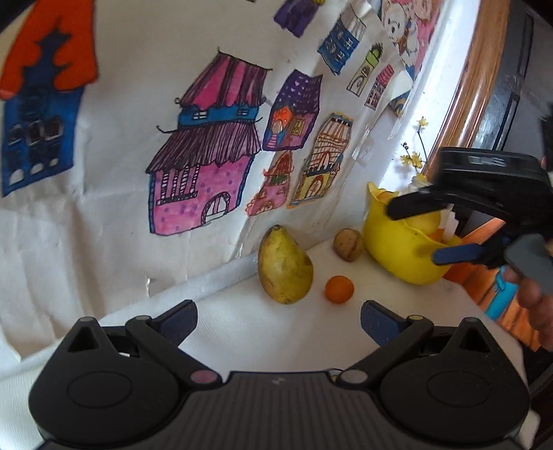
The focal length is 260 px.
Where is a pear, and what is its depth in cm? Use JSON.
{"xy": [285, 268], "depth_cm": 22.5}
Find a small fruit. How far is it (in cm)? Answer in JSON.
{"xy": [338, 289], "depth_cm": 27.3}
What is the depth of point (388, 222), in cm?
34.6
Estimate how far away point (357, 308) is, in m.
0.28
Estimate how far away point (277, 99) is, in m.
0.15
